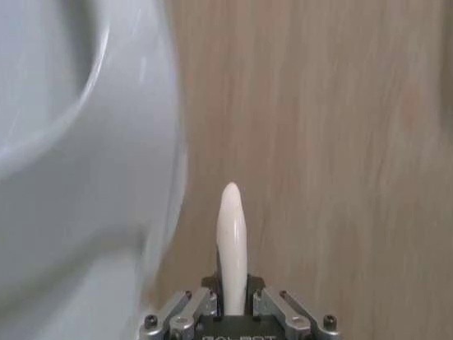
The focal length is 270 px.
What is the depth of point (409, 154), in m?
0.349
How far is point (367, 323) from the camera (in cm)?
36.4
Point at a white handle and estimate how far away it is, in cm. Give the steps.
Pixel: (231, 230)
Edge pixels: (218, 249), (246, 248)
Size in the image = sqrt((246 - 218)^2 + (249 - 248)^2) = 28 px
Actual size: about 1.9 cm
Depth = focal length * actual size / size in the image = 270 * 1.9 / 28 = 18.3 cm
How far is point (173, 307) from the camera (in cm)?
14.1
